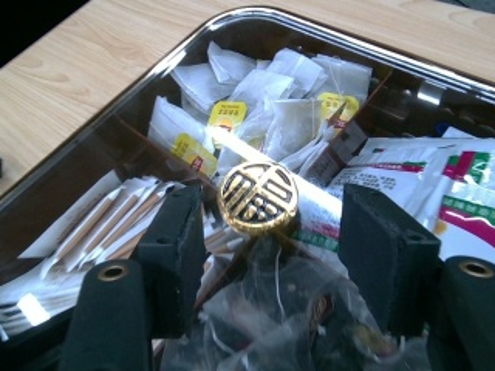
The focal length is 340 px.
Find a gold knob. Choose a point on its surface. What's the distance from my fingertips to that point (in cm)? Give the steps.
Where the fingertips would meet: at (270, 204), depth ~ 11.2 cm
Gold knob: at (257, 197), depth ~ 14.0 cm
Ahead = object depth - fingertip depth = 14.0 - 11.2 = 2.8 cm
Right of the fingertips ~ -0.3 cm
Down from the fingertips ~ -0.2 cm
Straight-line distance = sqrt(ahead**2 + right**2 + down**2) = sqrt(2.8**2 + (-0.3)**2 + (-0.2)**2) = 2.8 cm
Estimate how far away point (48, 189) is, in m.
0.199
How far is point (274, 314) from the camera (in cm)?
14.0
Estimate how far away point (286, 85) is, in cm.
20.3
